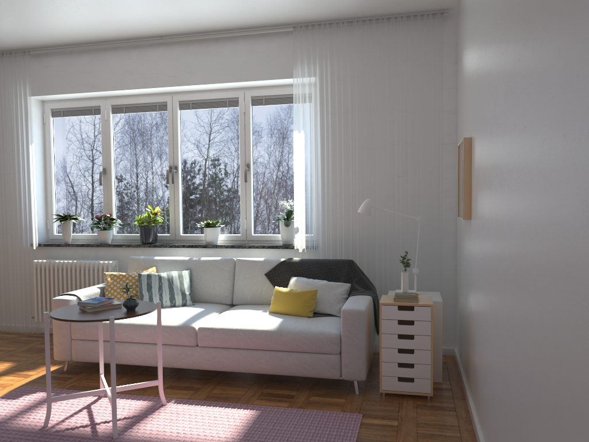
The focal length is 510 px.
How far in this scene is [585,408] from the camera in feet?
3.53

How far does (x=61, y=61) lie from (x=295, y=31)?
2.44 metres

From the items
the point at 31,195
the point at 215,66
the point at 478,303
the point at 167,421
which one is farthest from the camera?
the point at 31,195

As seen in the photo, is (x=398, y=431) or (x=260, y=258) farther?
(x=260, y=258)

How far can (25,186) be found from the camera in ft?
17.2

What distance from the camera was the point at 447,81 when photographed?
4.30 meters

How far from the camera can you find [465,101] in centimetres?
362

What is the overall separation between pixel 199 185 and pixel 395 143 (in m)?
2.00

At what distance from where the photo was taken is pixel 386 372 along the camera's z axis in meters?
3.43

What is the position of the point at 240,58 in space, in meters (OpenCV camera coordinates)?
(-0.50, -1.58, 4.71)

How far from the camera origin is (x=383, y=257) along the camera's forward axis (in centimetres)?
443

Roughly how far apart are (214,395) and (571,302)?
2.79 metres

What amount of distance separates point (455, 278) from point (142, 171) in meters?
3.25

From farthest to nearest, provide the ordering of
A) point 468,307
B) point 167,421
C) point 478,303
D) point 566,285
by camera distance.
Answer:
point 468,307, point 167,421, point 478,303, point 566,285

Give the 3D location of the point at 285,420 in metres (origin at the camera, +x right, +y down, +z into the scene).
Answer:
(-0.05, 1.14, 3.06)

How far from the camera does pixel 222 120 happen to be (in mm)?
5047

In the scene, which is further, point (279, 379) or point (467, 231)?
point (279, 379)

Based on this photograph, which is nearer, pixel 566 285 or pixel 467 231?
pixel 566 285

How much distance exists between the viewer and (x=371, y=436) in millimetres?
2859

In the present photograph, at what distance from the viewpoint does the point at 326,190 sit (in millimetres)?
4513

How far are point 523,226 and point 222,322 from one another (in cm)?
252

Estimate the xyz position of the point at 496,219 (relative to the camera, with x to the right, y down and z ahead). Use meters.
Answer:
(0.89, -0.05, 2.26)

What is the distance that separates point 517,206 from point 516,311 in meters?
0.37
